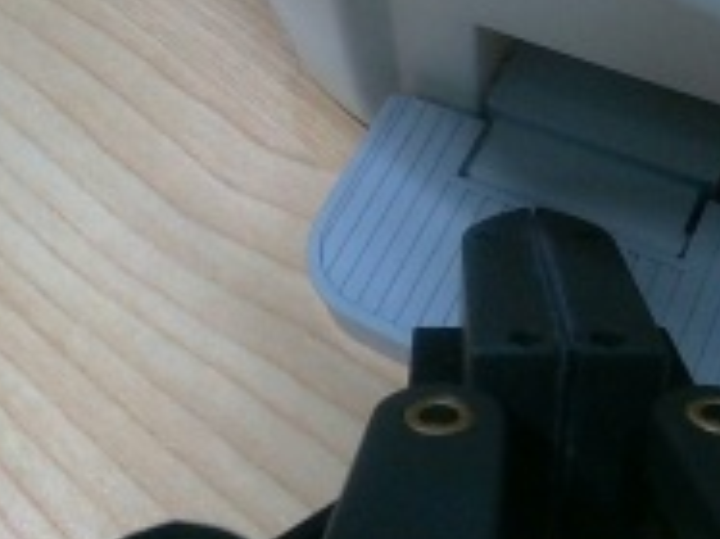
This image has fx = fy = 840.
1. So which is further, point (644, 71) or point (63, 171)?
Point (63, 171).
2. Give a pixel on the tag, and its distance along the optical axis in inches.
Not in the image.
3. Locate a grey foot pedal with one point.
(398, 225)
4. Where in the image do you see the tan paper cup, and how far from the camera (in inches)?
Not in frame.
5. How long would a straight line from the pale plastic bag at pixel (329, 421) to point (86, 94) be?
Not in frame.
